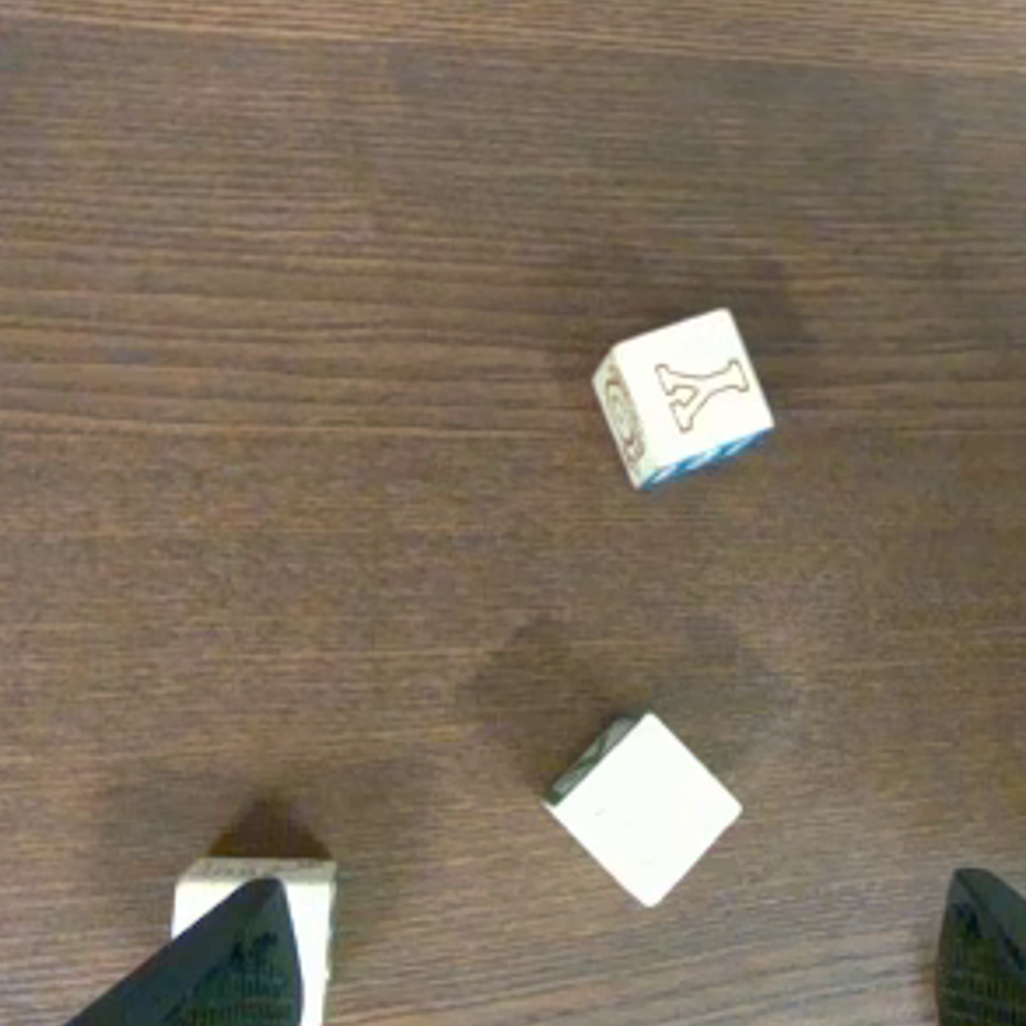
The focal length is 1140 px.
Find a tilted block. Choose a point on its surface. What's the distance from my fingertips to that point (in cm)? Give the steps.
Where the fingertips would meet: pixel (613, 937), depth ≈ 9.5 cm
Tilted block: pixel (642, 803), depth ≈ 24.7 cm
Ahead = object depth - fingertip depth = 24.7 - 9.5 = 15.2 cm
Right of the fingertips ≈ 0.5 cm
Down from the fingertips ≈ 2.5 cm
Total distance = √(ahead² + right² + down²) = √(15.2² + 0.5² + 2.5²) = 15.4 cm
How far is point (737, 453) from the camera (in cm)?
28.6
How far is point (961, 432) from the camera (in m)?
0.308
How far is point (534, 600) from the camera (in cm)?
28.0
